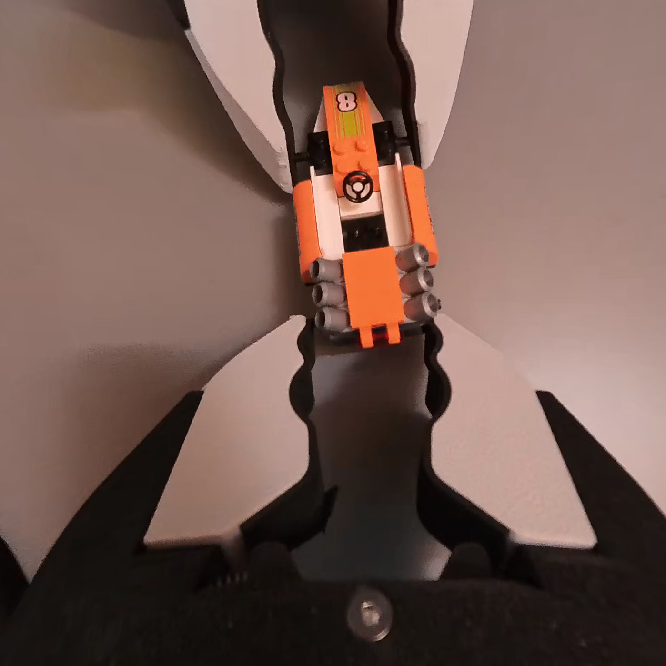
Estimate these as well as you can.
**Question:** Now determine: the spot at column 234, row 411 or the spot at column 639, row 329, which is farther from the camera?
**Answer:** spot at column 639, row 329

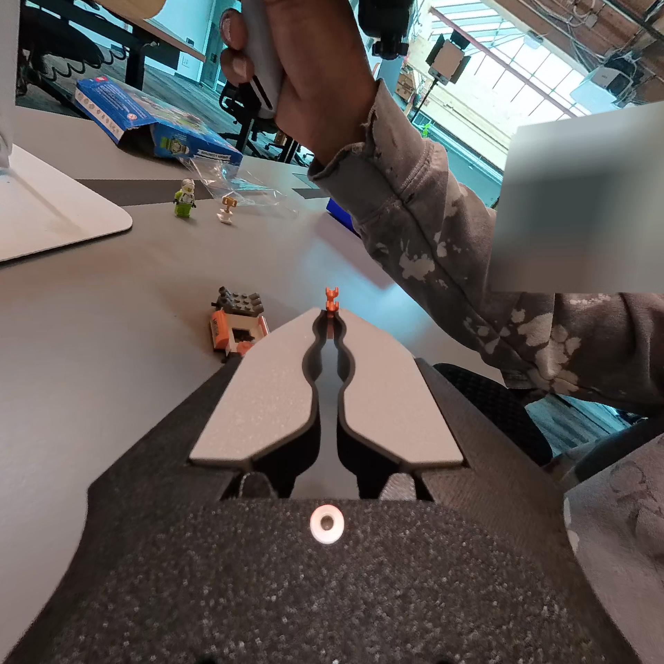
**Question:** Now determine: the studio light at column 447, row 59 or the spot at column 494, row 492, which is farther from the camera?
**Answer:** studio light at column 447, row 59

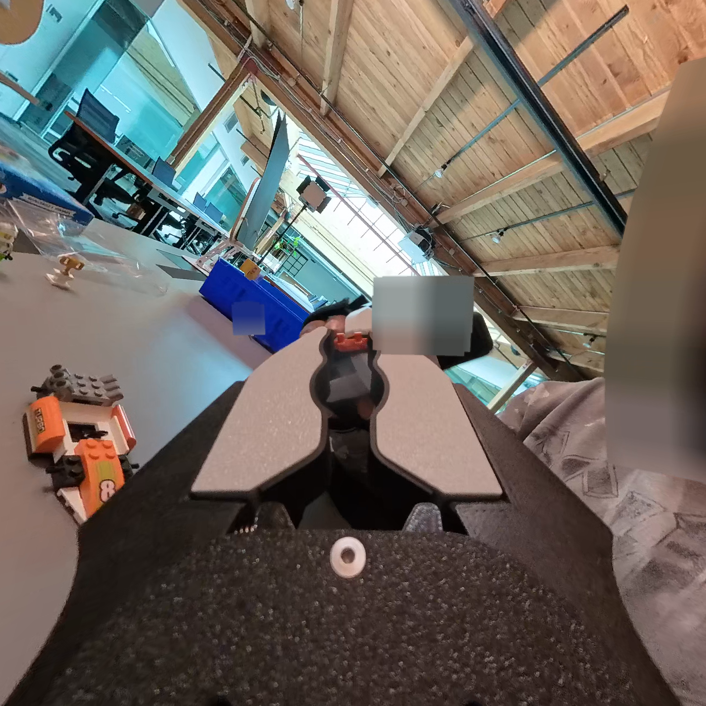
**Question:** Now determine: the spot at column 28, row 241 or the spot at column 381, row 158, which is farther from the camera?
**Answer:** spot at column 381, row 158

